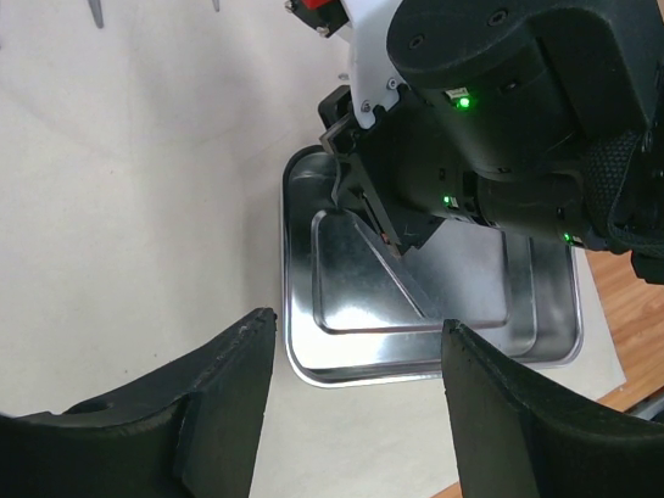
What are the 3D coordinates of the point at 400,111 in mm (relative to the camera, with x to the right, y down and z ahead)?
(34, -68, 236)

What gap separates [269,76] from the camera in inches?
14.33

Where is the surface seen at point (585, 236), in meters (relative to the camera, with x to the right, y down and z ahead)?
(0.094, -0.005, 0.170)

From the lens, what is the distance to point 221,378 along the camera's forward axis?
0.093m

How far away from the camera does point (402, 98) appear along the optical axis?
0.766 ft

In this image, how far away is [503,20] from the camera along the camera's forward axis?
125mm

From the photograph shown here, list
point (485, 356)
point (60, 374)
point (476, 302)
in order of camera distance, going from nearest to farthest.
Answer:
point (485, 356) → point (60, 374) → point (476, 302)

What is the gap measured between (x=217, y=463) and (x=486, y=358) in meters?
0.060

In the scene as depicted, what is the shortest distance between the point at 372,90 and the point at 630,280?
372 millimetres

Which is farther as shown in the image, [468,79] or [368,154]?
[368,154]

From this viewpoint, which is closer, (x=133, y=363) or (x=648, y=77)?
(x=648, y=77)

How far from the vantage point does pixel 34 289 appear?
11.51 inches

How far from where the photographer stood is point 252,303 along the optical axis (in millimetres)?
331

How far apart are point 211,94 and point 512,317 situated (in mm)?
296

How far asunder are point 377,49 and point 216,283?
187 millimetres

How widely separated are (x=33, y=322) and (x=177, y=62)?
0.195 metres

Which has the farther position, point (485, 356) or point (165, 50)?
point (165, 50)

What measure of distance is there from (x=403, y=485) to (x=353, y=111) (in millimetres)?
268

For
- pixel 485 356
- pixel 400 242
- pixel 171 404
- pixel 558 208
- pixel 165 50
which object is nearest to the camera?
pixel 171 404

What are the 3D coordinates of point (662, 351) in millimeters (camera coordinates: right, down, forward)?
(328, 102, 448)

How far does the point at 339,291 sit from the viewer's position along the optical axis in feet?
1.154

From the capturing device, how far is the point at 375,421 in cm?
34.3

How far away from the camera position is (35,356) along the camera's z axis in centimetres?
28.6
